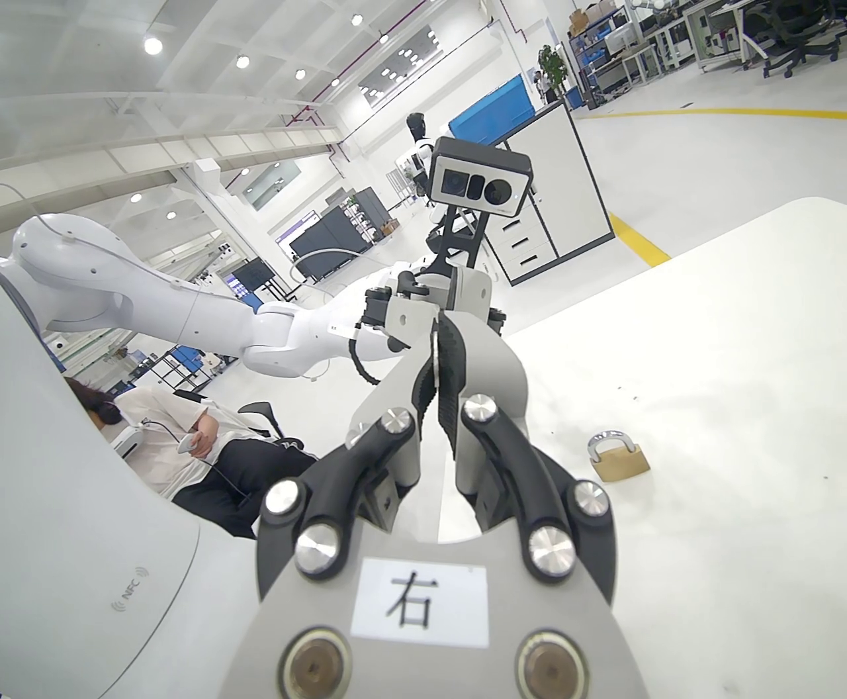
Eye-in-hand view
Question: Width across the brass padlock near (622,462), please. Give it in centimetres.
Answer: Approximately 4.4 centimetres.

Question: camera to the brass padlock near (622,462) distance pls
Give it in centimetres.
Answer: Its depth is about 27.9 centimetres.

